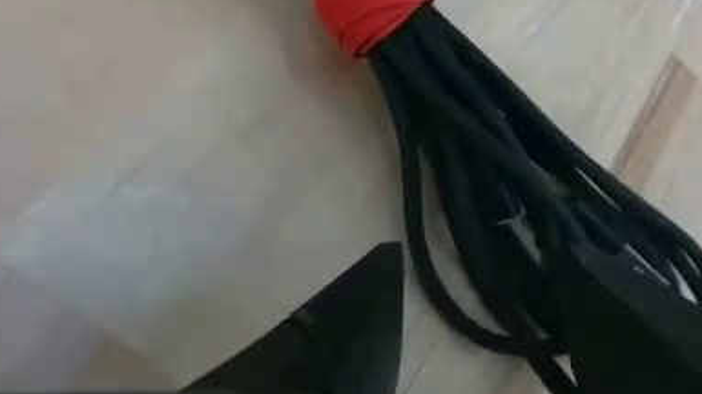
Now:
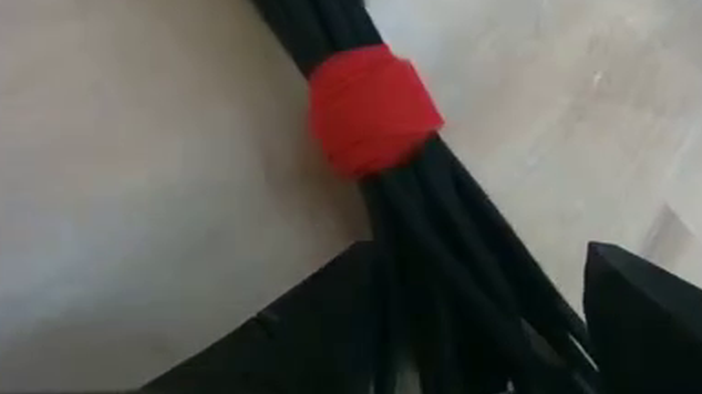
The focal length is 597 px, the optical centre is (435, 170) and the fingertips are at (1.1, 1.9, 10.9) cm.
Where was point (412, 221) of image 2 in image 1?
[417, 81]
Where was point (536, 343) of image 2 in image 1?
[544, 178]
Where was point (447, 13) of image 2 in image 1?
out of view
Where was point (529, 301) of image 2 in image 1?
[537, 151]
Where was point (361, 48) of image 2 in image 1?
out of view
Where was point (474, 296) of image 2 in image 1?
[484, 143]
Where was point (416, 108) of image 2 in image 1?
out of view
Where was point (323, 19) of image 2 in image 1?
out of view
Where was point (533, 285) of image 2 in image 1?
[541, 136]
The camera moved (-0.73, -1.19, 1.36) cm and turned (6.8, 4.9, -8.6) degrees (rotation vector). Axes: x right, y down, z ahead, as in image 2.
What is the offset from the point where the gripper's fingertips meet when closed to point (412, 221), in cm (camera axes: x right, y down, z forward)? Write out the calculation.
Match in image 1: (417, 81)
Lens distortion: small
With the camera's turn undone = (417, 81) rotated by (-6.8, -4.9, 8.6) degrees = (374, 146)
Shift in y = 146 - 221 = -75 px
Pixels from centre = 146 - 170 = -24 px
Depth = (focal length * move down - pixels from centre * move ahead) / shift = (597 * (-1.19) - (-24) * 1.36) / (-75) = (-710.43 - (-32.64)) / (-75) = -677.79 / (-75) = 9.0 cm
Right of the camera = (x - centre x) * depth / focal length = (412 - 435) * 9.0 / 597 = -0.3 cm
Down from the camera = (y - centre y) * depth / focal length = (221 - 170) * 9.0 / 597 = 0.8 cm
Offset = (right, down, depth) - fingertips = (-0.3, 0.8, 9.0) - (1.1, 1.9, 10.9) = (-1.4, -1.1, -1.9) cm
Between the fingers? maybe
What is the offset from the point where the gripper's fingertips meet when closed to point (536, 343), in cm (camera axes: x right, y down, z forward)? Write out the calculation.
Match in image 1: (544, 178)
Lens distortion: small
With the camera's turn undone = (544, 178) rotated by (-6.8, -4.9, 8.6) degrees = (485, 261)
Shift in y = 261 - 343 = -82 px
Pixels from centre = 261 - 170 = 91 px
Depth = (focal length * move down - pixels from centre * move ahead) / shift = (597 * (-1.19) - 91 * 1.36) / (-82) = (-710.43 - 123.76) / (-82) = -834.19 / (-82) = 10.2 cm
Right of the camera = (x - centre x) * depth / focal length = (536 - 435) * 10.2 / 597 = 1.7 cm
Down from the camera = (y - centre y) * depth / focal length = (343 - 170) * 10.2 / 597 = 3.0 cm
Offset = (right, down, depth) - fingertips = (1.7, 3.0, 10.2) - (1.1, 1.9, 10.9) = (0.6, 1.1, -0.7) cm
Between the fingers? yes
